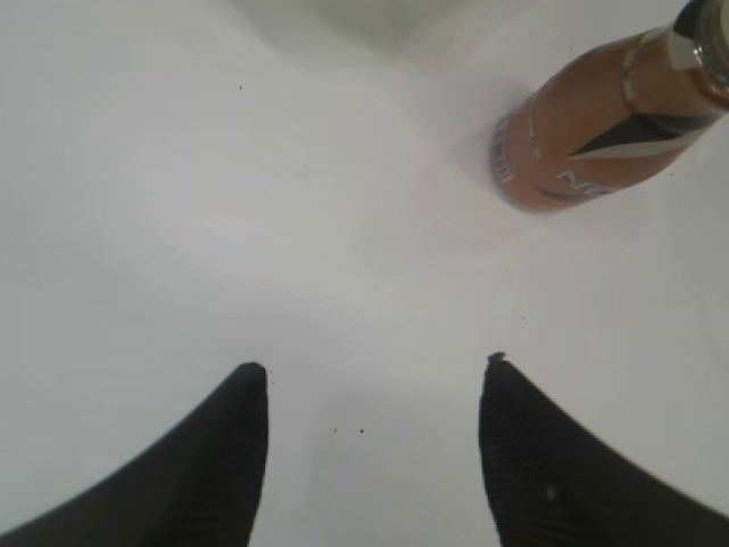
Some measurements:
Prompt: I'd like the distance from the camera to the spot at (656, 63).
A: 40.8 cm B: 62.9 cm C: 26.5 cm D: 17.2 cm
Response: D

Prompt: I'd like the distance from the camera to the spot at (531, 453).
A: 9.0 cm B: 13.7 cm
Response: A

Prompt: I'd like the distance from the camera to the spot at (42, 91).
A: 13.8 cm B: 26.1 cm
Response: B

Prompt: I'd like the distance from the camera to the spot at (101, 388).
A: 25.9 cm B: 13.7 cm
Response: A

Prompt: I'd like the distance from the camera to the spot at (696, 233).
A: 50.4 cm B: 30.4 cm
Response: B

Prompt: I'd like the distance from the camera to the spot at (261, 231).
A: 27.2 cm B: 81.3 cm C: 47.0 cm
Response: A

